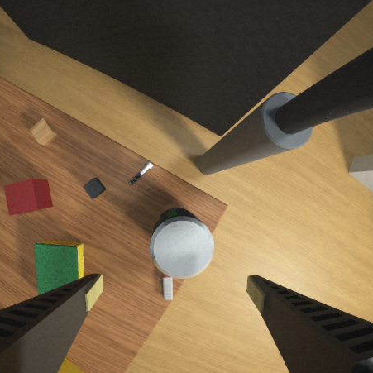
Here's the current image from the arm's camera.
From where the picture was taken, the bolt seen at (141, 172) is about 378 mm away.
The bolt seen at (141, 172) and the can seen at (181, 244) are 145 mm apart.
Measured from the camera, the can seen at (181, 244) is 270 mm away.
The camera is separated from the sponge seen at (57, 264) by 344 mm.
